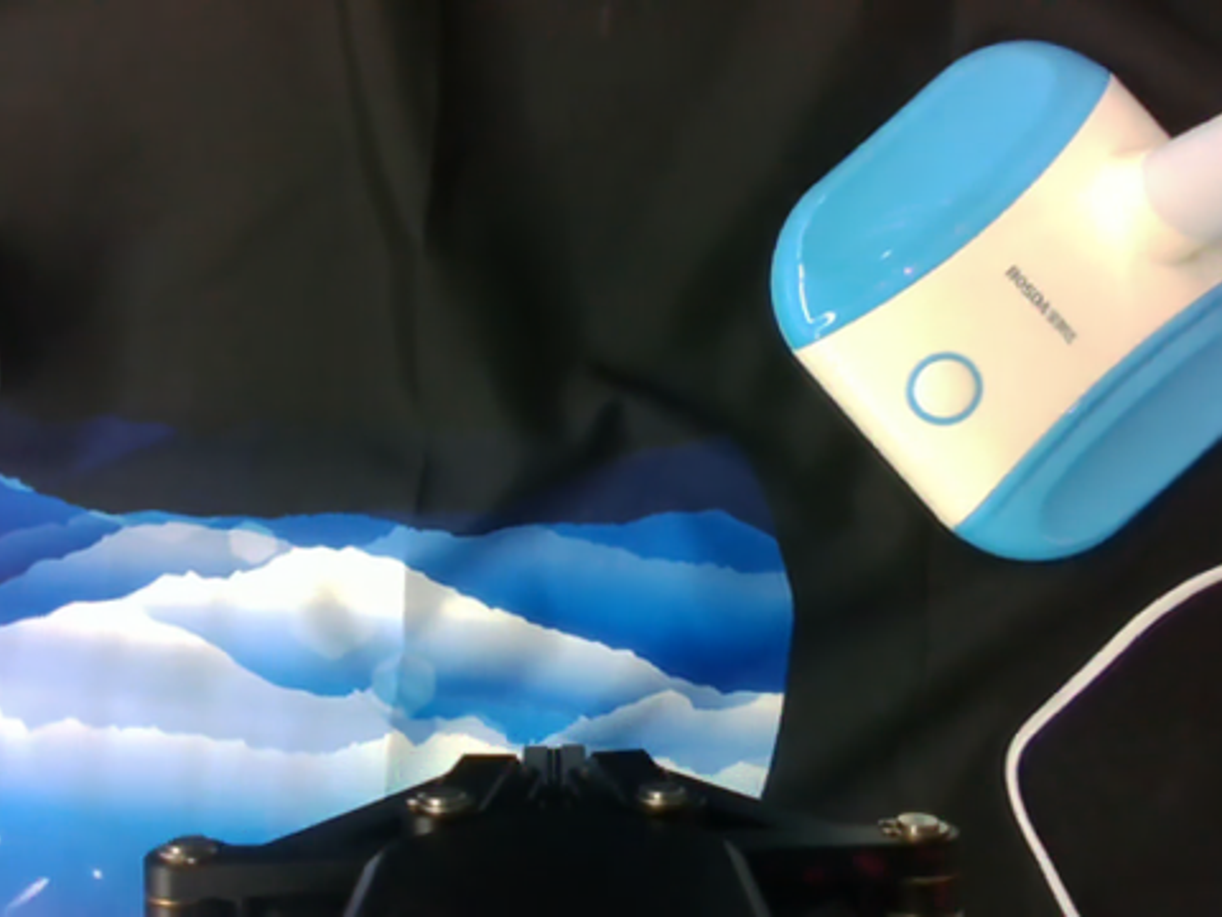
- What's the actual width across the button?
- 2.6 centimeters.
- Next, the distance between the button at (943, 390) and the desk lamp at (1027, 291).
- 4.6 centimeters.
